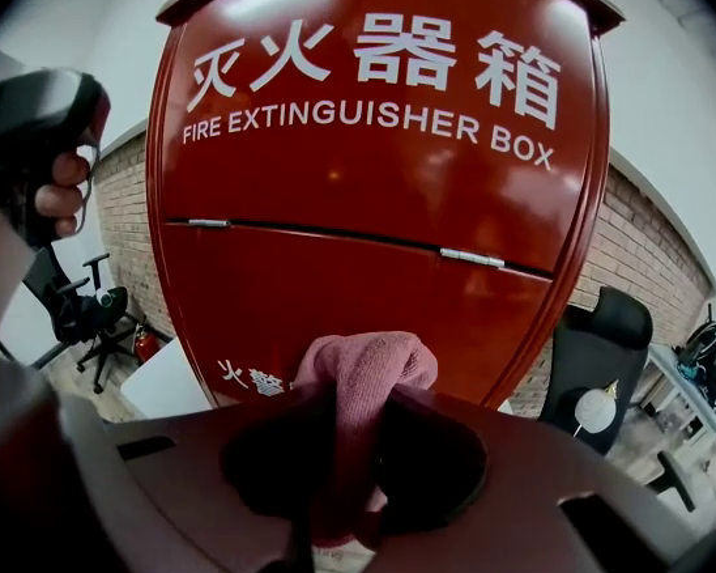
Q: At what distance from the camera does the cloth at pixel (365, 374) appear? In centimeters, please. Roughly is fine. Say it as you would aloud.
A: Nine centimetres.
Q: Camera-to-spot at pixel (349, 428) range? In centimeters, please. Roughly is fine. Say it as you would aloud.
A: Eight centimetres.
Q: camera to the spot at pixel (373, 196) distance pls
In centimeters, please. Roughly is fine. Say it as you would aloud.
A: Nine centimetres.
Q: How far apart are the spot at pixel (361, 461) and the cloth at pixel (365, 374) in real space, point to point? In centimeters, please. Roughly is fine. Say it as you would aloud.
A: Five centimetres.
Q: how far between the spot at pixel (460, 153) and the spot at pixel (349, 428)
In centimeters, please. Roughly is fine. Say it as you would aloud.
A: Fourteen centimetres.
